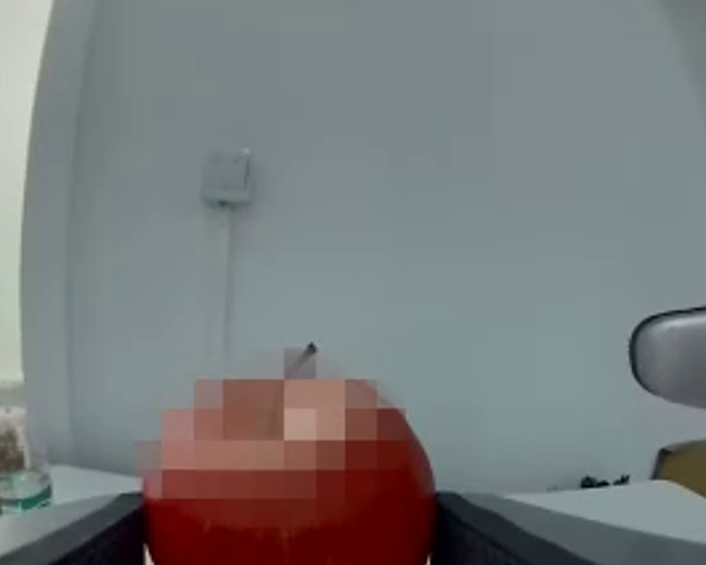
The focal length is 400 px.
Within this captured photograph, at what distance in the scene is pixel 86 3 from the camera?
563 mm

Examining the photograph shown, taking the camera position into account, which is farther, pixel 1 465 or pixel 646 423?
pixel 646 423

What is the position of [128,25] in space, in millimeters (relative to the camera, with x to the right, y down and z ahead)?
(-392, -482, 594)

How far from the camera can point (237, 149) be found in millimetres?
643

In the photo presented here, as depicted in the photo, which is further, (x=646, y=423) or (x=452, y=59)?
(x=646, y=423)

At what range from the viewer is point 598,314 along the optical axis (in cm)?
80.0

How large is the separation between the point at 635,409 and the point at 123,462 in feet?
3.576

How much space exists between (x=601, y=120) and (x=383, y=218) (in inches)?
21.72

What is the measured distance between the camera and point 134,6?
1.948ft

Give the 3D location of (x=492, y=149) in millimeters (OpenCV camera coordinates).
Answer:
(266, -250, 740)

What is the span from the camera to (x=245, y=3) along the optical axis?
0.637m

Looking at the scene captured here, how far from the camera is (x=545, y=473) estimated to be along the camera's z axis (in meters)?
0.778

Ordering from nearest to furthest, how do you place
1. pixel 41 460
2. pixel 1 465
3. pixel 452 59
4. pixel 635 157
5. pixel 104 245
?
pixel 1 465
pixel 41 460
pixel 104 245
pixel 452 59
pixel 635 157

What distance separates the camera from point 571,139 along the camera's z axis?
778 mm

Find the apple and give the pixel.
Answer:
(287, 518)

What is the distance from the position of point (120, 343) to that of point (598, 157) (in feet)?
3.323

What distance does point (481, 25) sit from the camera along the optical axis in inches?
28.71

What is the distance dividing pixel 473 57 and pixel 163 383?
842 millimetres
